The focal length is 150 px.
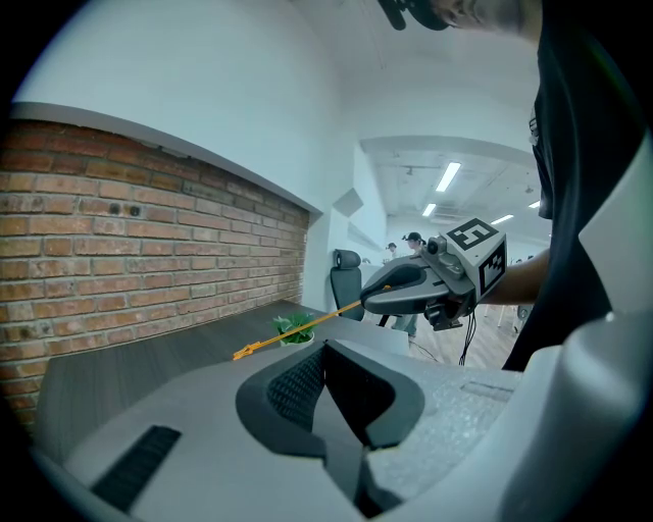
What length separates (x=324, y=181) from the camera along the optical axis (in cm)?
112.1

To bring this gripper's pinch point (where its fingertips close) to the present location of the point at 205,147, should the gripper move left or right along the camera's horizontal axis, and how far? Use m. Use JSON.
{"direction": "left", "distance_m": 0.406}

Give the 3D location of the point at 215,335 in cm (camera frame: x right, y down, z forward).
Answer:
(-42.9, 29.2, 49.1)

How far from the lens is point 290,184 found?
0.777m

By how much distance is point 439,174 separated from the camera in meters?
2.742

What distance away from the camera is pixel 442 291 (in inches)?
6.07

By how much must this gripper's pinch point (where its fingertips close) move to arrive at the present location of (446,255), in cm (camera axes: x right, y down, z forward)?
(15.1, -6.1, 6.3)

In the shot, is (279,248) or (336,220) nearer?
(279,248)

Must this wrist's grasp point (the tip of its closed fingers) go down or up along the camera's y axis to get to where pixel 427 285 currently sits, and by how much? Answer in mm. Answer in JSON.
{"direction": "up", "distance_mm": 23}

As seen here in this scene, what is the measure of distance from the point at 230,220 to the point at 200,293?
34.8 cm

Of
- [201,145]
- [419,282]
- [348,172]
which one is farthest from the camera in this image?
[348,172]

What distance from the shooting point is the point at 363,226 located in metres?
2.372

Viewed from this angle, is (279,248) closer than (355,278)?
Yes

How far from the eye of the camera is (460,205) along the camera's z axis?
402.8cm

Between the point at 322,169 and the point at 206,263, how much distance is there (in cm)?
99.1

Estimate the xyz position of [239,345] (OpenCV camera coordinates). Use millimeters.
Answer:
(-315, 306, 477)

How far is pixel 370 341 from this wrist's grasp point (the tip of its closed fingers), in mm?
623

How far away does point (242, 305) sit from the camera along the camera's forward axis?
74.2cm

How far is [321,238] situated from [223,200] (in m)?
0.731

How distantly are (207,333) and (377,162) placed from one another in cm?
360.1

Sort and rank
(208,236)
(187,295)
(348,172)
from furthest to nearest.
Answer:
1. (348,172)
2. (208,236)
3. (187,295)

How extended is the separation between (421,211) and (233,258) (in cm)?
599.1

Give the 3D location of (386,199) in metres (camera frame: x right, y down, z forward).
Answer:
(1.965, -2.028, 4.646)

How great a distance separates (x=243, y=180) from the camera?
2.158ft

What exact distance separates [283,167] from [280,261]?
56.4cm

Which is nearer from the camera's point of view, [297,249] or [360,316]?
[297,249]

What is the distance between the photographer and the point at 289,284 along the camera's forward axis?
3.583 feet
